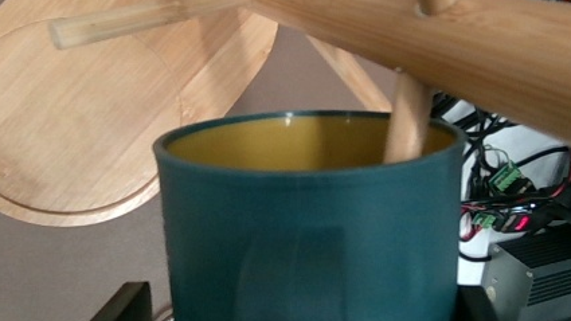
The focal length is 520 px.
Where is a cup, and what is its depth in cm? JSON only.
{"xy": [312, 250], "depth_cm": 10.4}
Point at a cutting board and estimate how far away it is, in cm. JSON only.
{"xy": [46, 129], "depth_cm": 29.8}
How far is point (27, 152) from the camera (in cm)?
29.7
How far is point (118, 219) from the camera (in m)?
0.342
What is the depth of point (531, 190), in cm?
51.6
